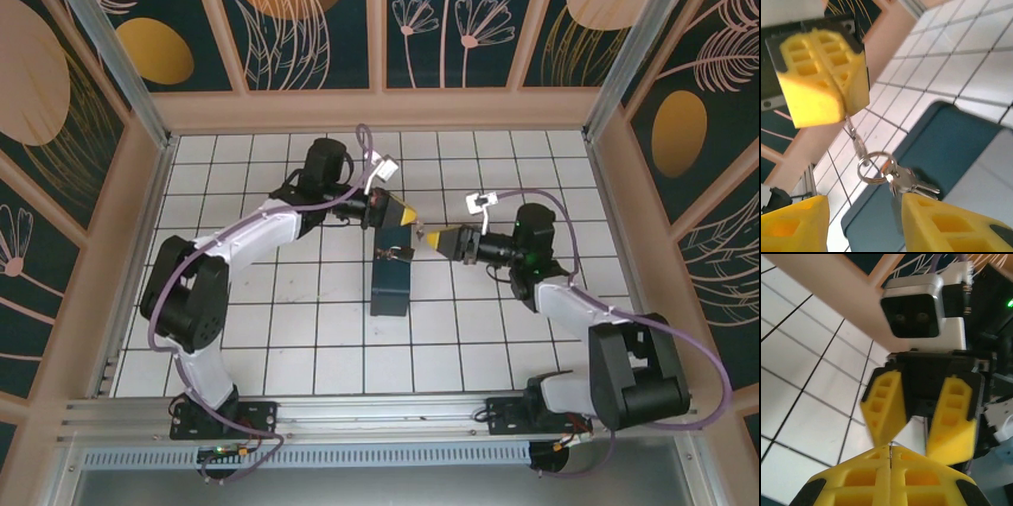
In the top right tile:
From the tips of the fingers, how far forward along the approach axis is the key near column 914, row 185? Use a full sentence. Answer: Ignoring sideways offset, the key near column 914, row 185 is ahead of the fingertips along the approach axis by 4.9 centimeters.
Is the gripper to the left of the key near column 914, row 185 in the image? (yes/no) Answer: yes
